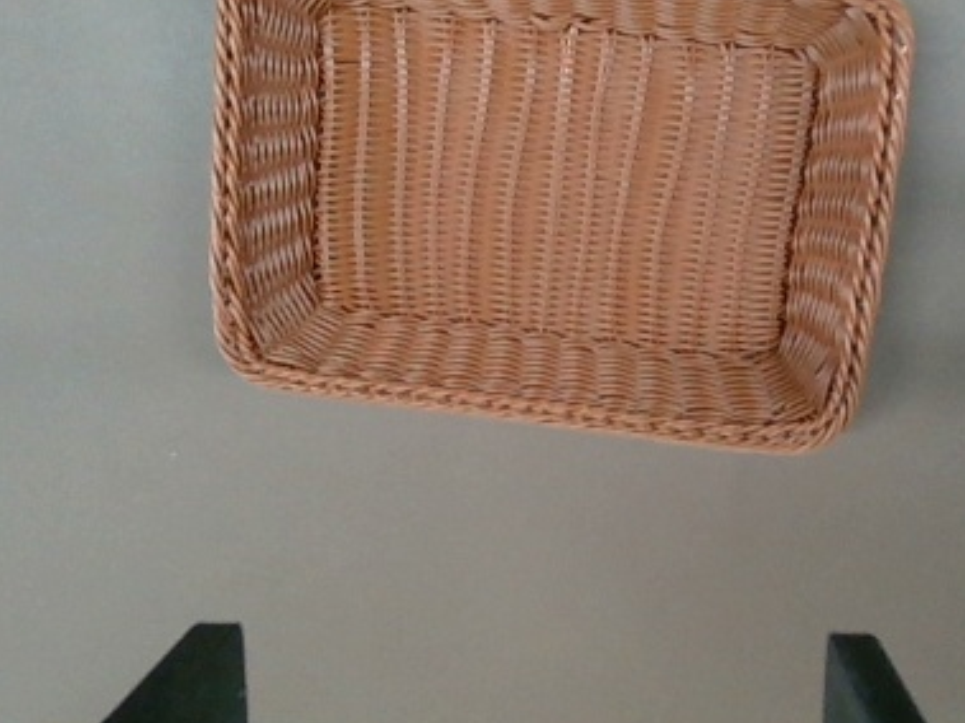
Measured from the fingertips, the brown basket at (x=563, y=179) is 16.3in away.
